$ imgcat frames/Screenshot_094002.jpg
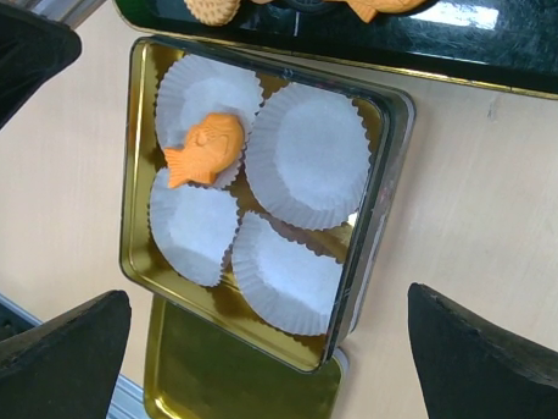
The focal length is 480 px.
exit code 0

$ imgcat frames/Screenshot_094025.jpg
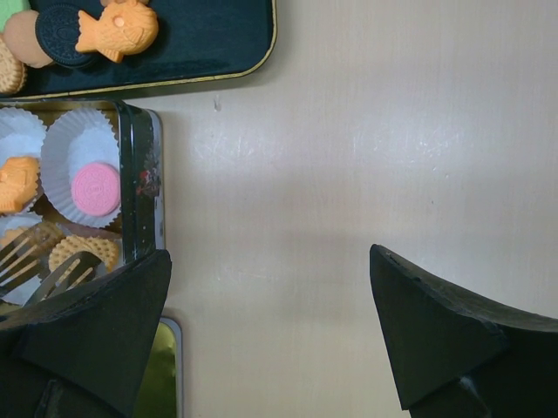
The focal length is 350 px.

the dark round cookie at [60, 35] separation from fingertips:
25.1 cm
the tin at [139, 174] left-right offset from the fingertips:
left 9.7 cm
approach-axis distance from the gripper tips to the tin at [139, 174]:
10.0 cm
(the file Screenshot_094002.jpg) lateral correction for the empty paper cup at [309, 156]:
right 2.3 cm
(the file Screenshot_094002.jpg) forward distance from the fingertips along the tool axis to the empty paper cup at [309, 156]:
15.2 cm
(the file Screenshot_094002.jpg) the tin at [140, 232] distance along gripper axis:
15.3 cm
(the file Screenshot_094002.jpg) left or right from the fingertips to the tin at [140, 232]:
left
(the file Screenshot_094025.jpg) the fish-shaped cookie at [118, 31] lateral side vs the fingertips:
left
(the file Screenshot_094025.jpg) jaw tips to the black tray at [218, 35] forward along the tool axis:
19.3 cm
